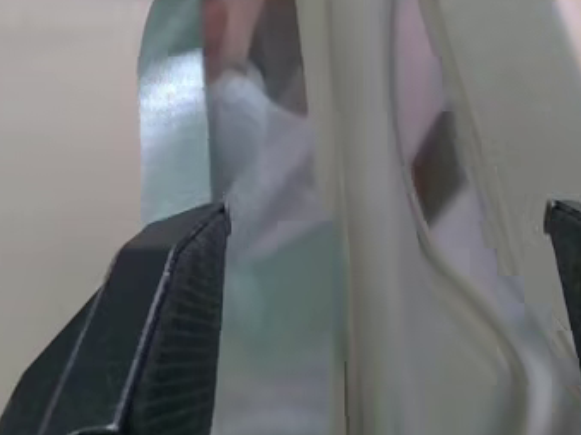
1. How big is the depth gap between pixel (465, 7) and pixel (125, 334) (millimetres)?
80 millimetres
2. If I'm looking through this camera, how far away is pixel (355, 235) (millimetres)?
106 millimetres
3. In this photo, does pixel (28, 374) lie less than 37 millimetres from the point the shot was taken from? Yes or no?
no
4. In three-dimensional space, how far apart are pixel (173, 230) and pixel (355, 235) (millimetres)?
33 millimetres
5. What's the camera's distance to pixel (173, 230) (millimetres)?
84 millimetres
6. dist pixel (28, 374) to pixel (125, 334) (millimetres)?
9 millimetres
